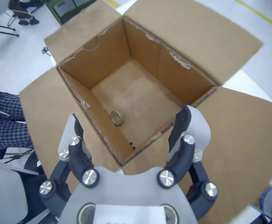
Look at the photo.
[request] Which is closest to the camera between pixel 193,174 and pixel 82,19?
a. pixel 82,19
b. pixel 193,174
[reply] b.
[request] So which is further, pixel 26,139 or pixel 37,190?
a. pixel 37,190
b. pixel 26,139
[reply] b.
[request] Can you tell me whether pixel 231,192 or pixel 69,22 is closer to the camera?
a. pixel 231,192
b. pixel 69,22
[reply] a.
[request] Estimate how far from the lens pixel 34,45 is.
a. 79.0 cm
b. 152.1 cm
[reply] b.
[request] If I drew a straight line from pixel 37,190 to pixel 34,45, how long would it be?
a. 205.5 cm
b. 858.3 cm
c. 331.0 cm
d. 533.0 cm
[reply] a.
